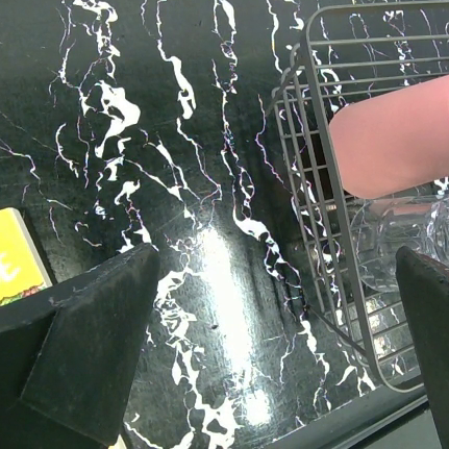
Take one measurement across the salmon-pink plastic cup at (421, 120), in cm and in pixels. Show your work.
Real size ≈ 6.5 cm
Edges: (411, 86), (439, 178)
Size in the image = √((439 − 411)² + (178 − 86)²) = 96 px
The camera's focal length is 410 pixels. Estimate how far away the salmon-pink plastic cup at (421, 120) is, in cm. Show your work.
Distance = focal length × real size / size in the image = 410 × 6.5 / 96 = 27.8 cm
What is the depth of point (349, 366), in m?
0.368
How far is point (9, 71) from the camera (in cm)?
28.3
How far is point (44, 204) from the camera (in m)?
0.283
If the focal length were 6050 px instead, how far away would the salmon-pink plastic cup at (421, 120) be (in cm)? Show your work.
Distance = focal length × real size / size in the image = 6050 × 6.5 / 96 = 409.6 cm
